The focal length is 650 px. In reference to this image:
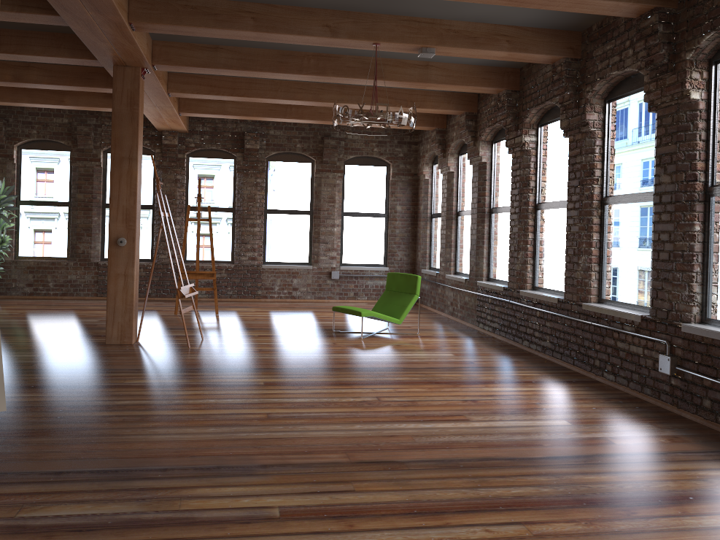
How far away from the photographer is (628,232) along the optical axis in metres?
5.95

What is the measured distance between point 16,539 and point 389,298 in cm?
642

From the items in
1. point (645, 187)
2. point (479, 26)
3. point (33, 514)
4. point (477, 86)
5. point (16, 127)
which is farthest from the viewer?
point (16, 127)

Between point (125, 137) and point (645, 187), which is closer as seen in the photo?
point (645, 187)

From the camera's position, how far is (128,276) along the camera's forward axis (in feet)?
23.5

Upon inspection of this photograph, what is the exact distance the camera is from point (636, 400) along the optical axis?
536 centimetres

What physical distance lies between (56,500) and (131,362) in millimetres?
3294

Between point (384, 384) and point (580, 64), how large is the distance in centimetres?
372

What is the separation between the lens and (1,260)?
37.4ft

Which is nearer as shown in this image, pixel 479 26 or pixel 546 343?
pixel 479 26

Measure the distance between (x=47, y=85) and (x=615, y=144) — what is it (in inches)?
273

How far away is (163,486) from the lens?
3284 mm

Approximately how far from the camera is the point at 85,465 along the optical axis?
139 inches

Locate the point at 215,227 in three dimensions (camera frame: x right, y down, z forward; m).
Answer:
(-2.73, -0.81, 12.16)

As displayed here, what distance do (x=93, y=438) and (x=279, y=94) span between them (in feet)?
19.4

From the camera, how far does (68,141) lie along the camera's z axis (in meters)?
11.4

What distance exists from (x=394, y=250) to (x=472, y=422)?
8.18 metres

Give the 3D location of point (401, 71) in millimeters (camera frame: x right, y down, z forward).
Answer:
(493, -2355, 7556)

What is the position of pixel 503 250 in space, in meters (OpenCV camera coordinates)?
(1.95, -0.26, 8.80)

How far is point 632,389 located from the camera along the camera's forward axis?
18.3ft

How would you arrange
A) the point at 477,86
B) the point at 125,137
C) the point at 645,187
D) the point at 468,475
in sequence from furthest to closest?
1. the point at 477,86
2. the point at 125,137
3. the point at 645,187
4. the point at 468,475

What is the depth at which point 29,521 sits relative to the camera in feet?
9.36
